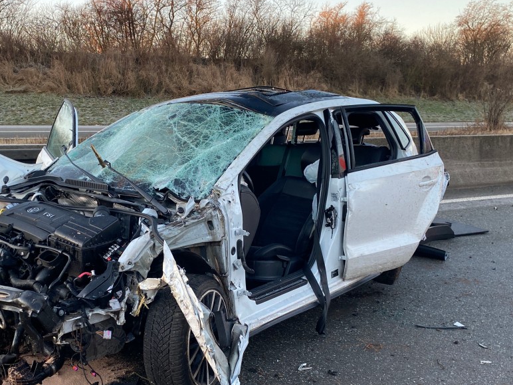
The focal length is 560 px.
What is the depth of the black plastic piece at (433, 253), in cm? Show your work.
Opposite edges: (415, 250), (447, 255)
Physical size ≈ 34.3 cm
Size in pixels = √((447 − 415)² + (255 − 250)²) = 32 px
Depth = focal length × physical size / size in pixels = 560 × 34.3 / 32 = 600.2 cm
